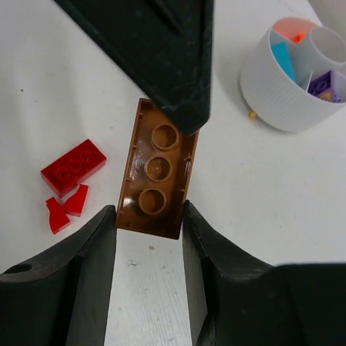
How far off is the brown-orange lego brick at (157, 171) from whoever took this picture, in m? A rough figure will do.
0.14 metres
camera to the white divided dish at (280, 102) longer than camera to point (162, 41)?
yes
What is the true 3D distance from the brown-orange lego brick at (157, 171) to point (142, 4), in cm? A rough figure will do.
7 centimetres
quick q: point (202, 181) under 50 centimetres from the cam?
yes
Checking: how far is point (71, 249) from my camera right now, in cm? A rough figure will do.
9 centimetres
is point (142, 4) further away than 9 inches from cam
no
